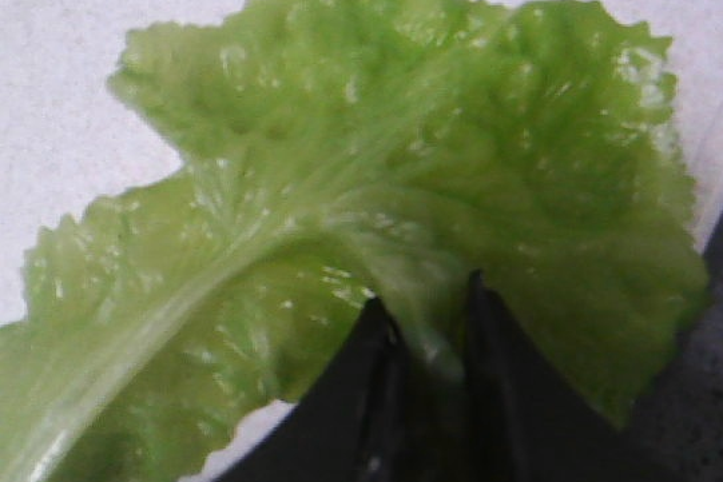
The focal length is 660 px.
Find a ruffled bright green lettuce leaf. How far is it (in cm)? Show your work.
Pixel: (386, 135)
Edge pixels: (25, 262), (680, 159)
Apparent size = sqrt((680 - 25)^2 + (262 - 159)^2) = 663 px
True size: about 13.2 cm
Depth = focal length * true size / apparent size = 660 * 13.2 / 663 = 13.1 cm
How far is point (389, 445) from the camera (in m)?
0.09
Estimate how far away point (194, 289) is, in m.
0.12
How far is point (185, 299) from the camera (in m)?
0.12
